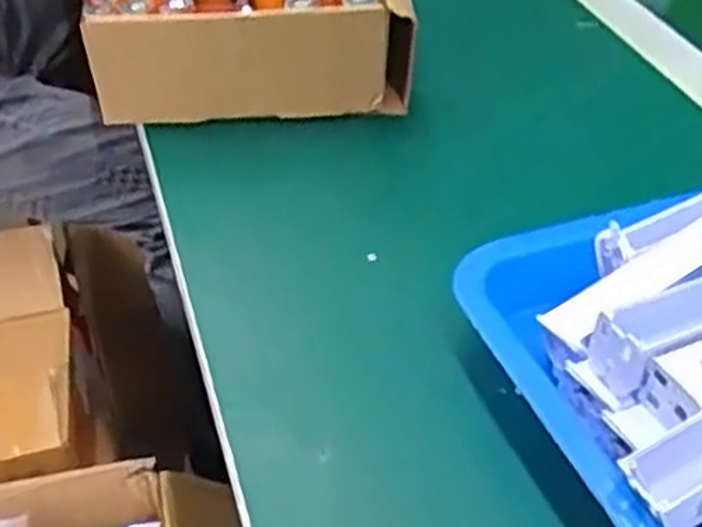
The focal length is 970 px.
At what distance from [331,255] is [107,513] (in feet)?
1.073

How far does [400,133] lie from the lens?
2.136 feet

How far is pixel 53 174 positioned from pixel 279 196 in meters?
0.475

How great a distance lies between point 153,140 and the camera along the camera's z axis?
0.643 m

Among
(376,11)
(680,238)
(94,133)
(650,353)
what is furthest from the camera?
(94,133)

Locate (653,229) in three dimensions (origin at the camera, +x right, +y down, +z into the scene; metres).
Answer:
(0.147, -0.016, 0.483)

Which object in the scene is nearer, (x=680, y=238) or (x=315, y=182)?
(x=680, y=238)

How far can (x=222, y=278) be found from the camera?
697 mm

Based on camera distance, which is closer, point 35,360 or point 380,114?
point 380,114

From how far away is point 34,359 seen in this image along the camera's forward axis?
1.086 meters

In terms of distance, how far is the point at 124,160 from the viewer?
3.436ft

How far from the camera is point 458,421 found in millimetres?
744

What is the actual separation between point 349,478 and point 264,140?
29.4cm

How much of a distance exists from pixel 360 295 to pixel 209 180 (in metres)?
0.148

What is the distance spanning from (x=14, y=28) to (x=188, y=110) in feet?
3.012

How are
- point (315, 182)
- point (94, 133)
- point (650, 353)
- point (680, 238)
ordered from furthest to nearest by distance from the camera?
point (94, 133), point (315, 182), point (680, 238), point (650, 353)

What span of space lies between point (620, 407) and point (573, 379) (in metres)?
0.028

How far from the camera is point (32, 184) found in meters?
1.064

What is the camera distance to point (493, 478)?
0.755 metres

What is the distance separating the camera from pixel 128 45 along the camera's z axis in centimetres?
58.8

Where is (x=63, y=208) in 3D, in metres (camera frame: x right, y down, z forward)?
(-0.335, -0.064, 1.111)

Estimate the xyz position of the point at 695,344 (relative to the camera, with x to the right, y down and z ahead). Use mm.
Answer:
(135, 32, 389)

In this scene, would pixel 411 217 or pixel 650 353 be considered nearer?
pixel 650 353
